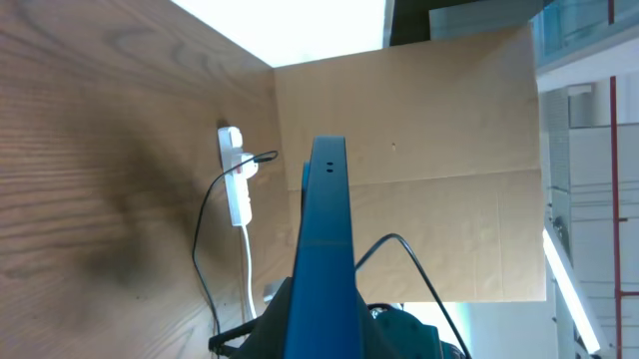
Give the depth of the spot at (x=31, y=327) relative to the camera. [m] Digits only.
0.286
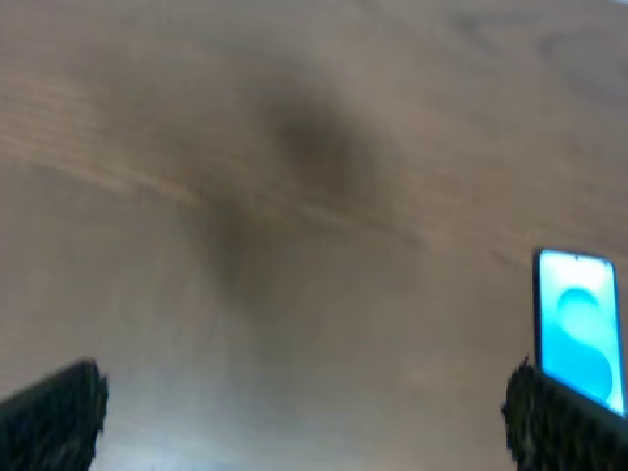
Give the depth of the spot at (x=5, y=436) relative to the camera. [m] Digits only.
0.066
